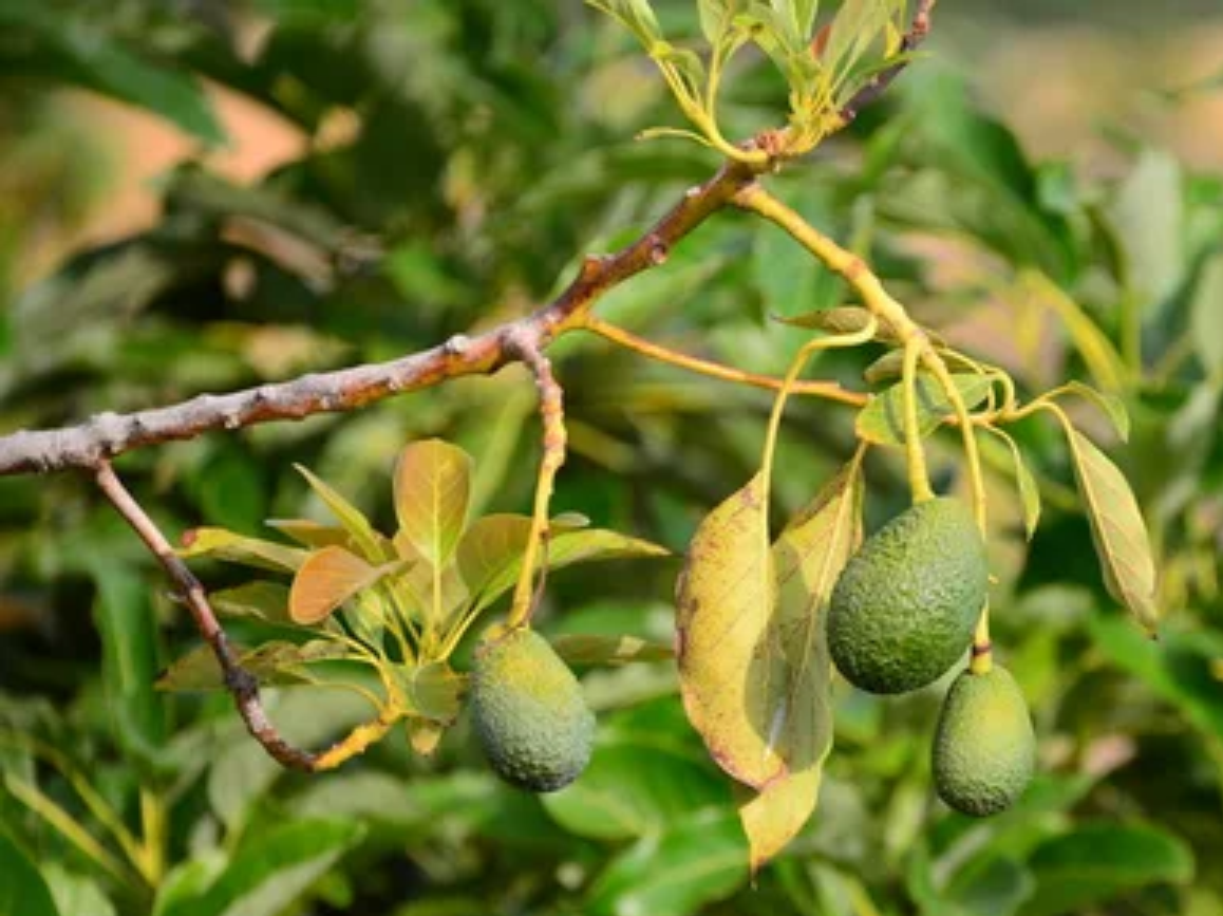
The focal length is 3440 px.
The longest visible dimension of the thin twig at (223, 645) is 0.14 m.
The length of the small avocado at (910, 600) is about 0.07 m.
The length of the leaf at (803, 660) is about 0.15 m.
